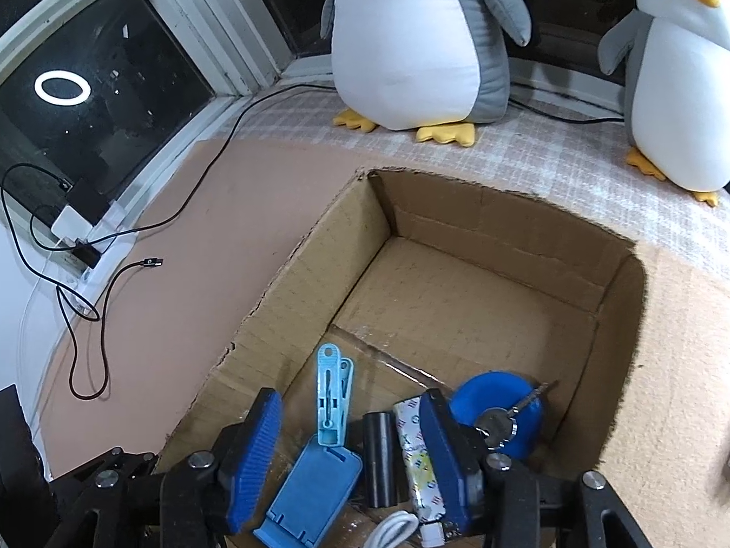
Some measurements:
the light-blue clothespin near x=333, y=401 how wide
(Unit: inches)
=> 0.7 inches
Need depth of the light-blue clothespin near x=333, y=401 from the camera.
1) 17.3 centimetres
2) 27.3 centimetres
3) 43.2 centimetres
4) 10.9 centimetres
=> 1) 17.3 centimetres
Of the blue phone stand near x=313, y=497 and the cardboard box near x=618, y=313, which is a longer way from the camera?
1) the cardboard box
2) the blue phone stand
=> 2) the blue phone stand
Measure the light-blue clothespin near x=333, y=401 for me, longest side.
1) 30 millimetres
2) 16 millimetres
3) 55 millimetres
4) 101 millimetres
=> 3) 55 millimetres
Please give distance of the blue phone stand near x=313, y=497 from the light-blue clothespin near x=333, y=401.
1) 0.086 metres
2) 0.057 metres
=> 2) 0.057 metres
